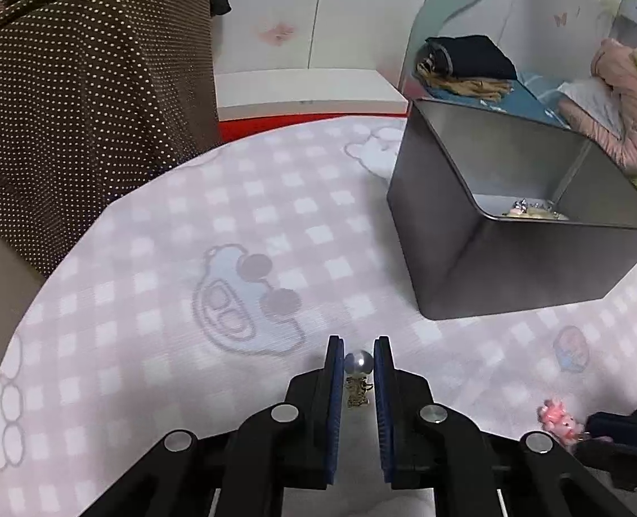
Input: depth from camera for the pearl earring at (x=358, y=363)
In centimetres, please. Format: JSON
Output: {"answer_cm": 11.7}
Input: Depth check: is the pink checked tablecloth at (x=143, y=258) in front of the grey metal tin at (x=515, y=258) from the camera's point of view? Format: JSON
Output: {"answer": false}
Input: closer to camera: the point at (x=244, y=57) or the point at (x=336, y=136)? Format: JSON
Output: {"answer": "point at (x=336, y=136)"}
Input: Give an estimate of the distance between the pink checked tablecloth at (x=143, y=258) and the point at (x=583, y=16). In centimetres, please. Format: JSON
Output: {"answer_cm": 192.2}
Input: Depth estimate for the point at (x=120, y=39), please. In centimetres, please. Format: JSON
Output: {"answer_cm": 33.2}
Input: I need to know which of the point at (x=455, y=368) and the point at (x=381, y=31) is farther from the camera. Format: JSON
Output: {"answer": "point at (x=381, y=31)"}
